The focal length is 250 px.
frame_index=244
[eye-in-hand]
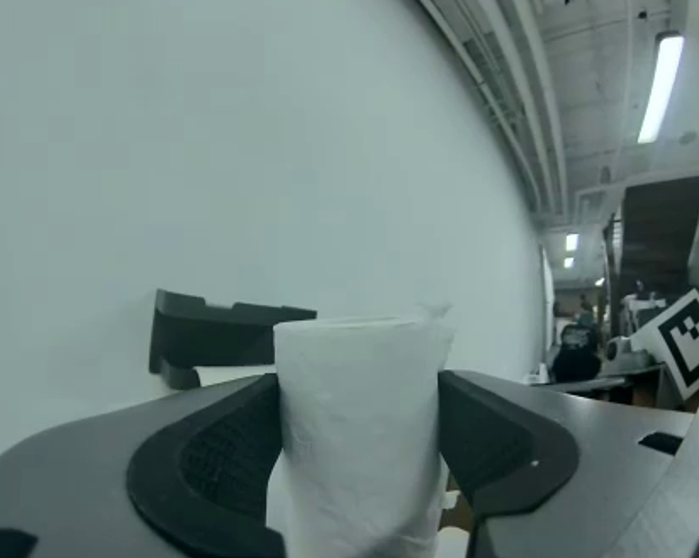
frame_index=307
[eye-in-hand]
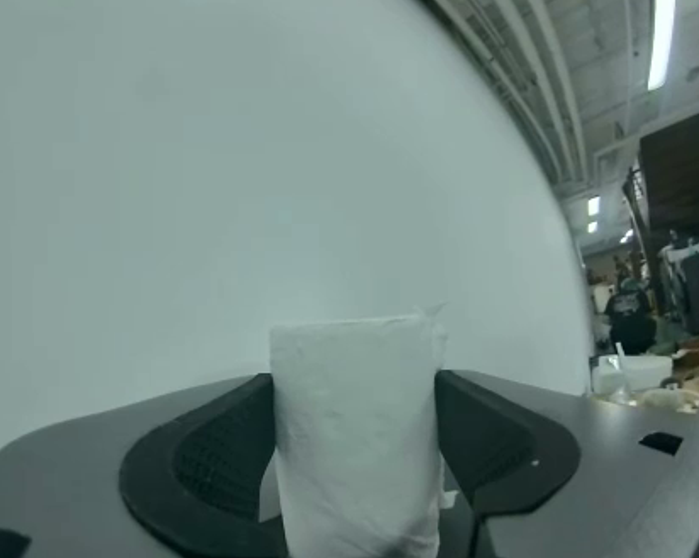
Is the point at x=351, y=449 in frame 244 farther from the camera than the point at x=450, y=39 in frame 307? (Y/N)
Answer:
N
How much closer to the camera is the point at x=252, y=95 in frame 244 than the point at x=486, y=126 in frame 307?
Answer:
0.393 metres
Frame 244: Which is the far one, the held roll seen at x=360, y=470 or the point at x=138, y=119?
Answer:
The point at x=138, y=119
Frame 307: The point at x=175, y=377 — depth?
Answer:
0.093 metres
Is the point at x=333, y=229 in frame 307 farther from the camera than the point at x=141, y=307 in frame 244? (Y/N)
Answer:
N
